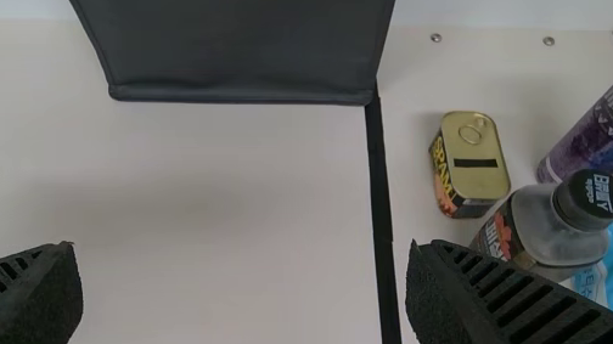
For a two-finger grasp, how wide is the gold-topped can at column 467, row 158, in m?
0.066 m
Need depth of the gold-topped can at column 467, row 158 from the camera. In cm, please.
46.8 cm
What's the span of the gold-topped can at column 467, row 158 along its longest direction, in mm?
110 mm
